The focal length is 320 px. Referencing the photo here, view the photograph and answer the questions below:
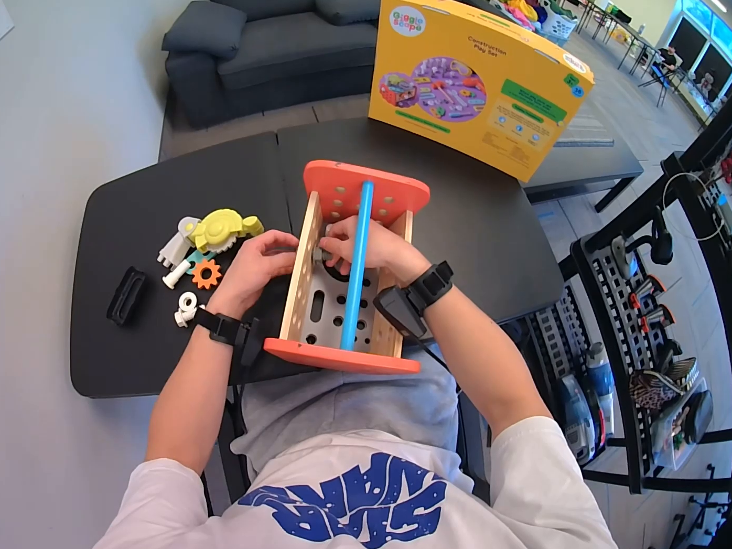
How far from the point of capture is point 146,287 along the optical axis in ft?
1.50

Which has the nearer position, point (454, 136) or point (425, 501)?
point (425, 501)

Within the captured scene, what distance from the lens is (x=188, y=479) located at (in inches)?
10.03

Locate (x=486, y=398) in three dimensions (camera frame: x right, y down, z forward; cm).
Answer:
(14.5, 14.5, 34.3)

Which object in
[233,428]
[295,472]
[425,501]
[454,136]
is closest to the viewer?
[425,501]

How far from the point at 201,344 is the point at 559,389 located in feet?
4.25

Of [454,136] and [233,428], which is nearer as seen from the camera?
[233,428]

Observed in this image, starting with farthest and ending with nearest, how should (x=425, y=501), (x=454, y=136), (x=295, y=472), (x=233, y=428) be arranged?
(x=454, y=136)
(x=233, y=428)
(x=295, y=472)
(x=425, y=501)

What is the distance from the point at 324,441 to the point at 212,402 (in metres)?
0.16

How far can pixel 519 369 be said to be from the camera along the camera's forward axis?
33.1 cm

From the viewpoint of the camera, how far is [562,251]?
139.4 cm

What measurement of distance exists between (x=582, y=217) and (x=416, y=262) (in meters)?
1.71

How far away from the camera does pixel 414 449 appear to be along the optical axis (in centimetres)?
42.0

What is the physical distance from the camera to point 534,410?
310 millimetres

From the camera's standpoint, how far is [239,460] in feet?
1.79

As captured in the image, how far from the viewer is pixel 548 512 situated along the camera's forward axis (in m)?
0.19

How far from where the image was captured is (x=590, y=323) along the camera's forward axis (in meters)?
1.16

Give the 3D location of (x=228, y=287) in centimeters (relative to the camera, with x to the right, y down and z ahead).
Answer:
(-17.7, 1.7, 38.8)

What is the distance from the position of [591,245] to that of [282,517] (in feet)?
3.35

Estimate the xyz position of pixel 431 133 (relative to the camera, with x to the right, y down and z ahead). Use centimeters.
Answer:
(15.0, -30.9, 65.3)

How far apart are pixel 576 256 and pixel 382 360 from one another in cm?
81.6

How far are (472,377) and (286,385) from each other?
1.003 ft

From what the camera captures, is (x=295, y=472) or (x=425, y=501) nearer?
(x=425, y=501)
